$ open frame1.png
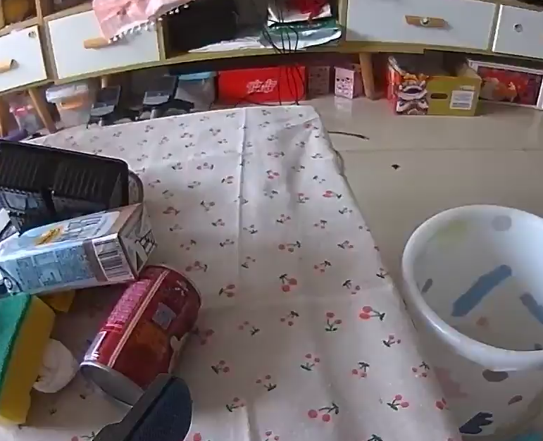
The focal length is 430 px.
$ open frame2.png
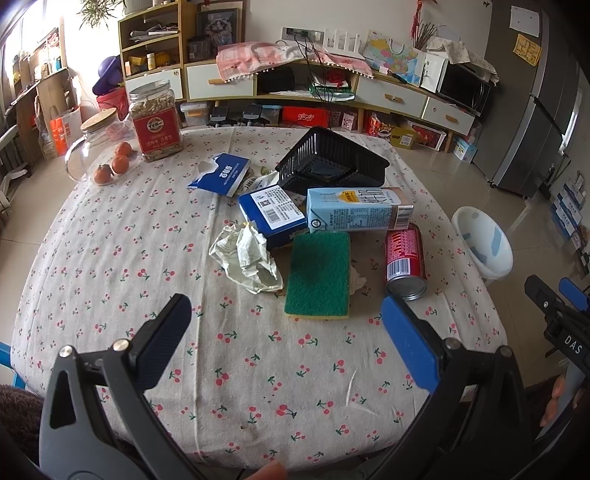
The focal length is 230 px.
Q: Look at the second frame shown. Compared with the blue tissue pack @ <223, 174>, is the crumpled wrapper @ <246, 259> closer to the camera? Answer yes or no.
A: Yes.
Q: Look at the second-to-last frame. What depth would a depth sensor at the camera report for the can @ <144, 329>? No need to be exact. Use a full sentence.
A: From where the picture was taken, the can @ <144, 329> is about 0.24 meters away.
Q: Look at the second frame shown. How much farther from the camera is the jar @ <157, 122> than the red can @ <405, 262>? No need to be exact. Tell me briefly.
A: Depth-wise, the jar @ <157, 122> exceeds the red can @ <405, 262> by 0.12 meters.
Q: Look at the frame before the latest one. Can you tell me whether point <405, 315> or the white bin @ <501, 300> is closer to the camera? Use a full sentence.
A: Looking at point <405, 315> and the white bin @ <501, 300>, the camera sits closer to point <405, 315>.
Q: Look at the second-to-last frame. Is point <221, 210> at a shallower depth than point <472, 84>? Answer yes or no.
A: Yes.
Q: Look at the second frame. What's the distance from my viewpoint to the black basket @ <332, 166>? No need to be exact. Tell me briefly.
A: The scene depth at the black basket @ <332, 166> is 0.23 meters.
